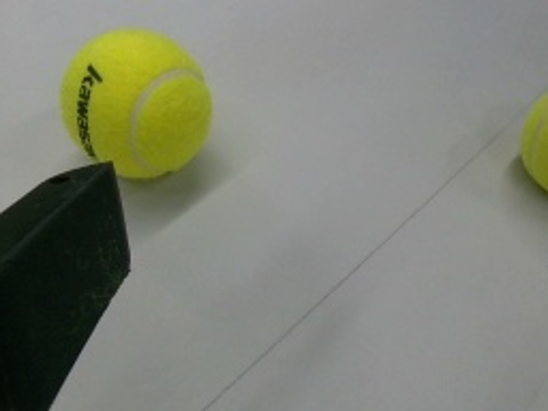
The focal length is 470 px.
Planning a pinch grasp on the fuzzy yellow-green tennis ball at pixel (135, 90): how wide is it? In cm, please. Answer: 6.1
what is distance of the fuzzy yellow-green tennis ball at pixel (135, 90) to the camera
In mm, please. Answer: 185
